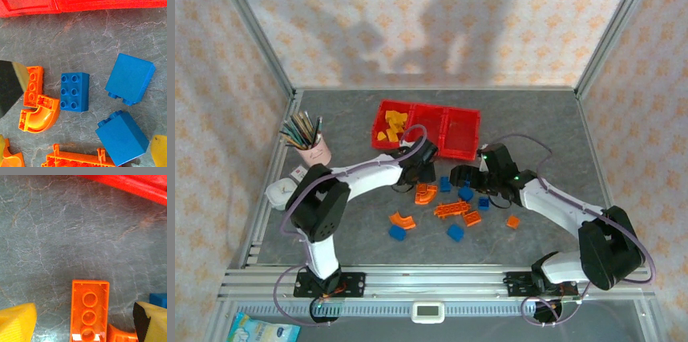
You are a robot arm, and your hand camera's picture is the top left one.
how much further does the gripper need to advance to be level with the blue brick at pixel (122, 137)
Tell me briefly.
Estimated 0.031 m.
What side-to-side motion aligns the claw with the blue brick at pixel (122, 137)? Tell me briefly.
0.041 m to the right, more or less.
